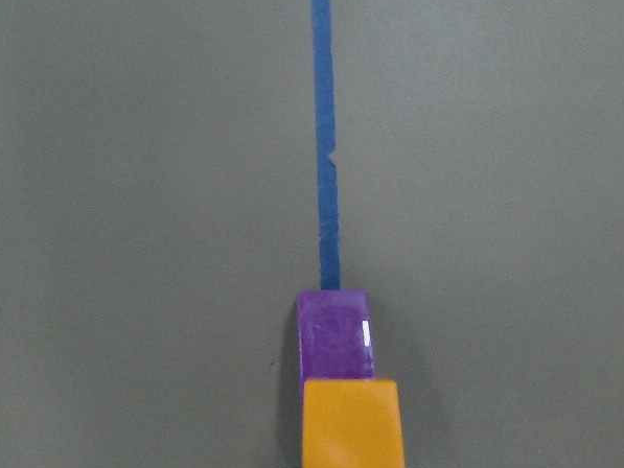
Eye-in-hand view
What's the range from the camera to the spot at pixel [246, 53] in inches? Leave out the unit.
Answer:
9.8
What's the range from the camera to the spot at pixel [414, 327] in inches? Leave out the unit.
Answer:
9.1
What's the range from the camera to the spot at pixel [241, 441] in inches? Leave out the unit.
Answer:
8.8
What's the range from the camera to the spot at pixel [478, 355] in inches? Leave out the unit.
Answer:
9.0
What's the range from the camera to the spot at pixel [438, 303] in inches? Leave out the unit.
Answer:
9.1
